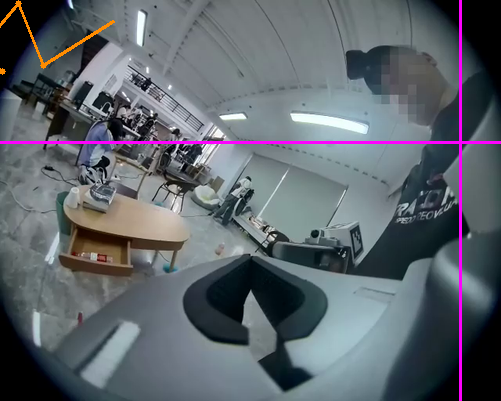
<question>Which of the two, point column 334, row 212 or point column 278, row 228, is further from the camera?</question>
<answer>point column 278, row 228</answer>
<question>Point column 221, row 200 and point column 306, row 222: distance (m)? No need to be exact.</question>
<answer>2.8 m</answer>
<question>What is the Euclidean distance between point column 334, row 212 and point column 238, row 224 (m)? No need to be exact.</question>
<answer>2.8 m</answer>
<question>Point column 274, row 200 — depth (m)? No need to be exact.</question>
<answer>3.6 m</answer>
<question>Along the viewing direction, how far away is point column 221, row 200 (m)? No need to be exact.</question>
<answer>4.1 m</answer>
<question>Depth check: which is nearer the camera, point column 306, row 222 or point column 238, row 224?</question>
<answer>point column 306, row 222</answer>
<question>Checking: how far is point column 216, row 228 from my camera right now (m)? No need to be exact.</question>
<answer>2.8 m</answer>
